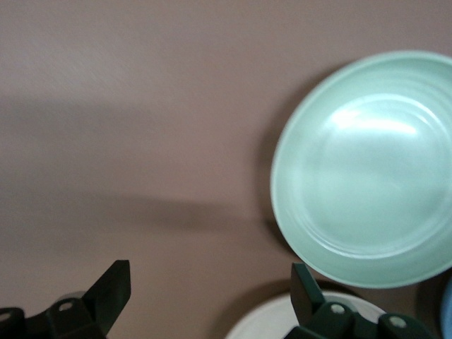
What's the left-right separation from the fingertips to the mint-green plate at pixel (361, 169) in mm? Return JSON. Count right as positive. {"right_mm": 126}
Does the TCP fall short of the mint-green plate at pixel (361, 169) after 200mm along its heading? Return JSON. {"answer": false}
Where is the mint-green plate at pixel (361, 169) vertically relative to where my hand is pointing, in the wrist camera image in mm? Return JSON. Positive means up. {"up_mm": 59}
